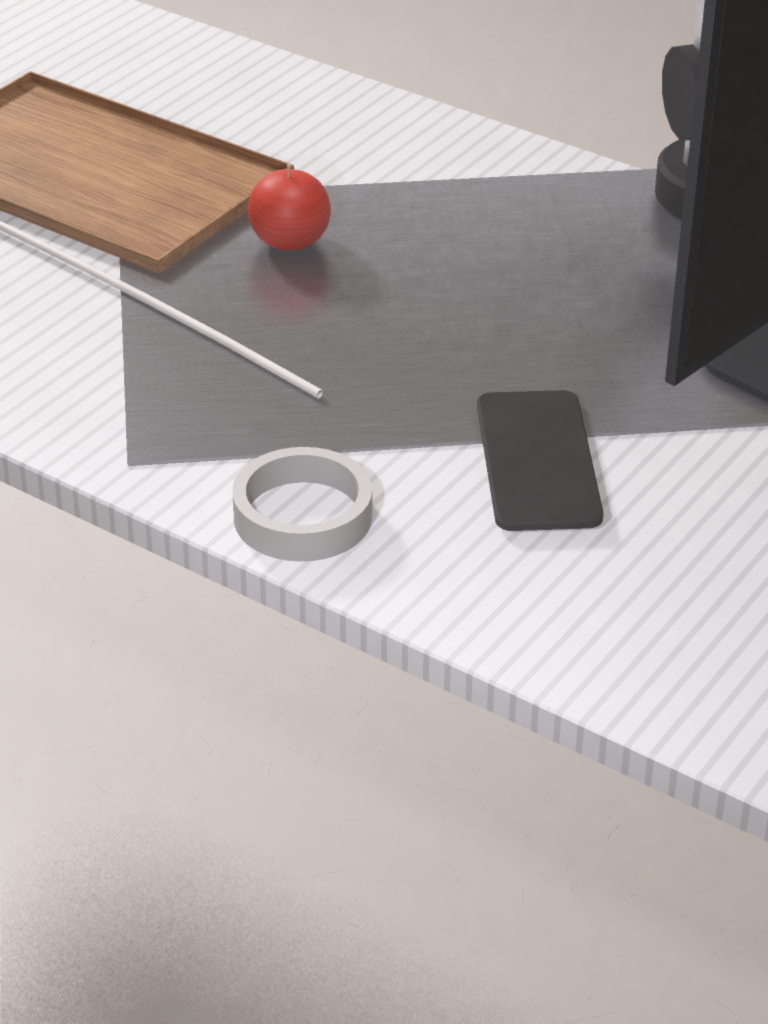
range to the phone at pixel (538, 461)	1.54 m
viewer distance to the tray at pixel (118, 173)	1.85 m
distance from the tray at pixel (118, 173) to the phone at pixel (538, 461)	0.52 m
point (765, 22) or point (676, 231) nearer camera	point (765, 22)
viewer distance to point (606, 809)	2.58 m
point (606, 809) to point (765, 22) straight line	1.40 m
